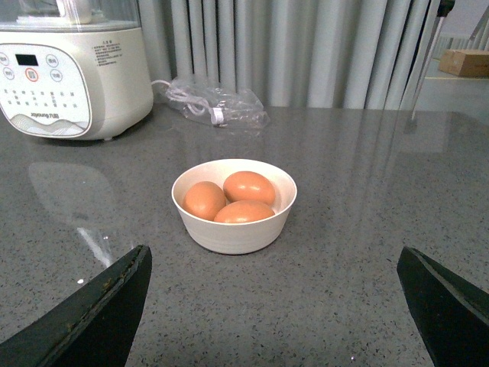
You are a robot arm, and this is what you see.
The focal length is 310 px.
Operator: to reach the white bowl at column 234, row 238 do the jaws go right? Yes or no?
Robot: No.
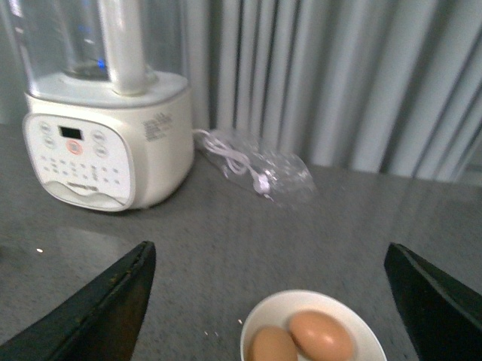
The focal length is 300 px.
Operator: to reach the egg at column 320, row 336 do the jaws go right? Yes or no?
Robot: Yes.
